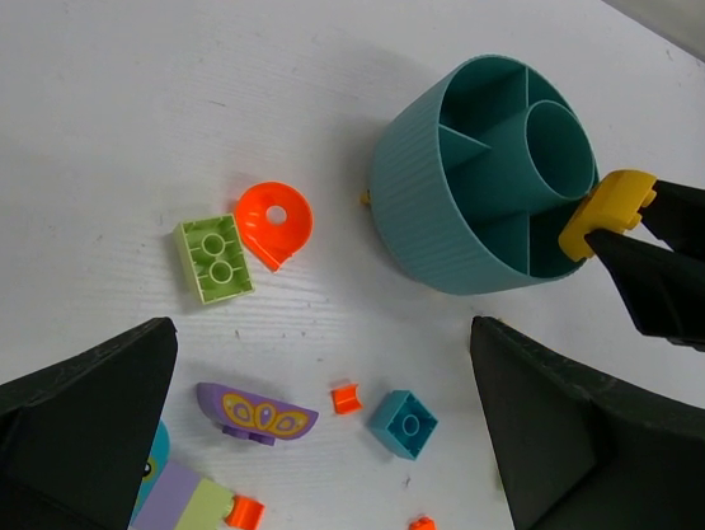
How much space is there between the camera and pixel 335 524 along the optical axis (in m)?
0.303

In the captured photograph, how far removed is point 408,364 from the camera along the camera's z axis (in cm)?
35.4

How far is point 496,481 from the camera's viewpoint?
374 millimetres

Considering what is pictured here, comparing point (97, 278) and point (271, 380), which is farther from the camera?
point (271, 380)

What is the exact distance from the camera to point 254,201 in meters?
0.301

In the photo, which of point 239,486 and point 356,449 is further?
point 356,449

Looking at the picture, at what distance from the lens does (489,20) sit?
18.99 inches

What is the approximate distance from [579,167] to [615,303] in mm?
235

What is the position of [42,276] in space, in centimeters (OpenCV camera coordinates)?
(-15.9, 0.6, 24.9)

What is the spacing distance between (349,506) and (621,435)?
275 millimetres

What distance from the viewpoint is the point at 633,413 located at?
0.074m

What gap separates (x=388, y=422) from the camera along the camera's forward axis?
312 millimetres

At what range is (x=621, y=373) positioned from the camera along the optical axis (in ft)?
1.569

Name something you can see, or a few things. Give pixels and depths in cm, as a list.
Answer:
- lime brick [215,258]: 27.7 cm
- teal brick [405,425]: 33.0 cm

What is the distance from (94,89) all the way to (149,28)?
0.056 meters

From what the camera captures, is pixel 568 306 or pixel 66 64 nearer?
pixel 66 64

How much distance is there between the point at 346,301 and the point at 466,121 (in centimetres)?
15.9

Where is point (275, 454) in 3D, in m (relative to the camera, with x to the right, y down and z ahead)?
(-0.046, 0.113, 0.292)
